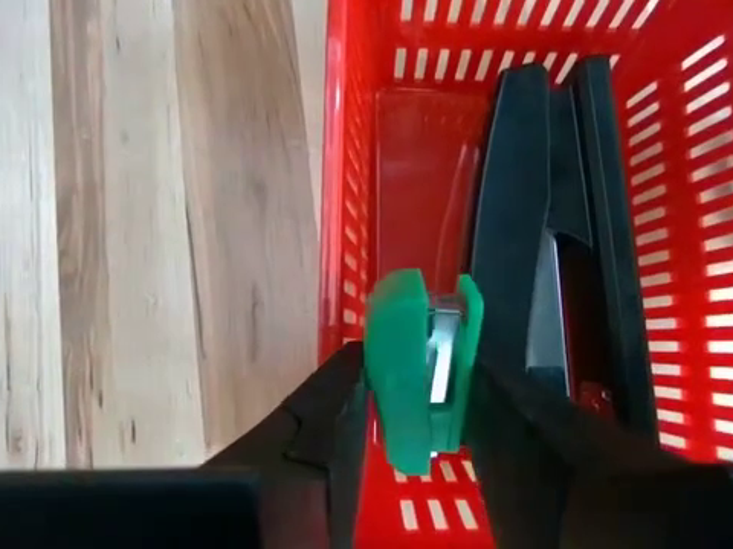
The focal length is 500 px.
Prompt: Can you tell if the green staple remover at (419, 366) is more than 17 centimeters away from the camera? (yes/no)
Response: No

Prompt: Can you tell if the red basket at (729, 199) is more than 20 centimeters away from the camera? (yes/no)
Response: No

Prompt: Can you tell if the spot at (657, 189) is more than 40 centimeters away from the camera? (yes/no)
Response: No

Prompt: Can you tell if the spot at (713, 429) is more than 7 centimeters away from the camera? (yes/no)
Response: Yes

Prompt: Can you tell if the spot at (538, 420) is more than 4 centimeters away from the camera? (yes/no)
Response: Yes

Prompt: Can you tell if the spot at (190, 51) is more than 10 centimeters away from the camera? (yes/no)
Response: Yes

